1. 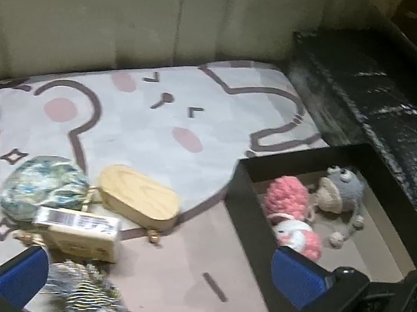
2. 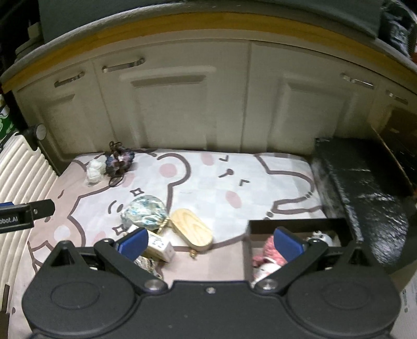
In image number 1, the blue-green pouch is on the left.
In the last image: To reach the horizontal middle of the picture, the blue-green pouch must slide right.
